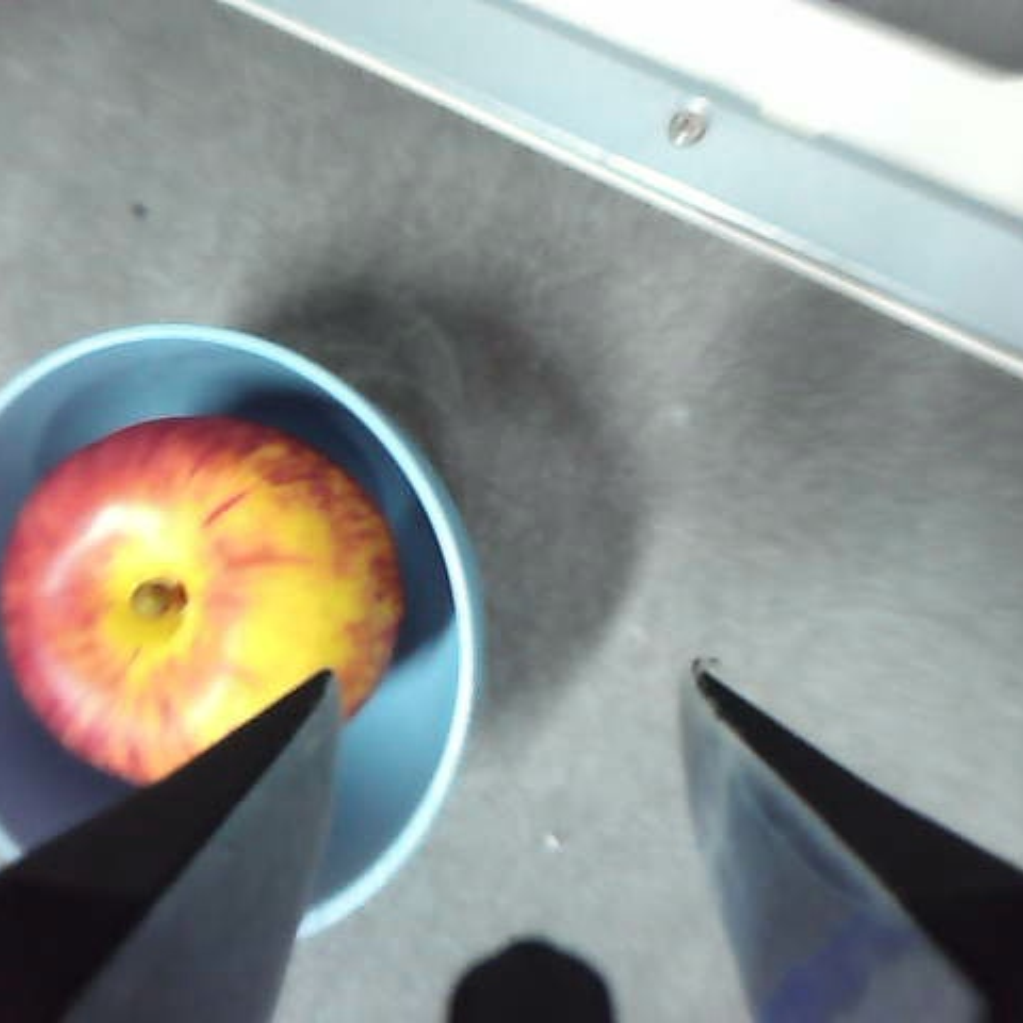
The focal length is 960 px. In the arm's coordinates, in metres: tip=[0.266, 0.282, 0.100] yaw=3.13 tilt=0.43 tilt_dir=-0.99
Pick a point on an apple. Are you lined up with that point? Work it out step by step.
Apple: at (201, 593)
Spot straight below the gripper: (610, 613)
Gap right in the picture ≈ -0.066 m
Gap up in the picture ≈ 0.008 m
Picture right, in the arm's axes = (cos(yaw), sin(yaw)) = (cos(3.13), sin(3.13)) = (-1.000, 0.012)
Picture up, in the arm's axes = (-sin(yaw), cos(yaw)) = (-0.012, -1.000)
Move = gap right · picture right + gap up · picture up = -0.066 · (-1.000, 0.012) + 0.008 · (-0.012, -1.000) = (0.066, -0.009) m
New position = tip + move = (0.266, 0.282) + (0.066, -0.009) = (0.332, 0.273) m
Length of the move = √(0.066² + (-0.009)²) = 0.067 m
Lined up (within 0.02 m)? 0.067 ≥ 0.02, so no
